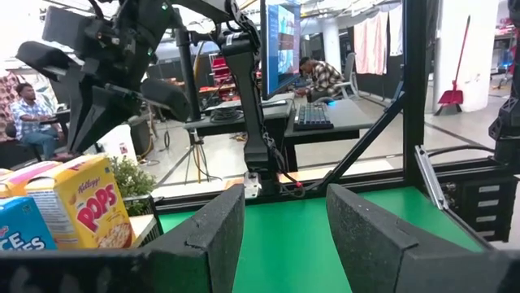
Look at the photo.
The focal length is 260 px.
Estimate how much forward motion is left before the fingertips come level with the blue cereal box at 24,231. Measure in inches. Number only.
3.3

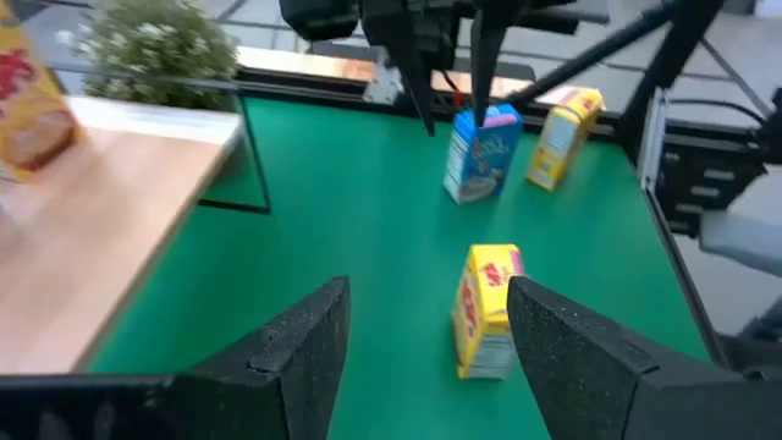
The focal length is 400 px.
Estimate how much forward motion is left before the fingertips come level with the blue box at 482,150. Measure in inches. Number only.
15.2

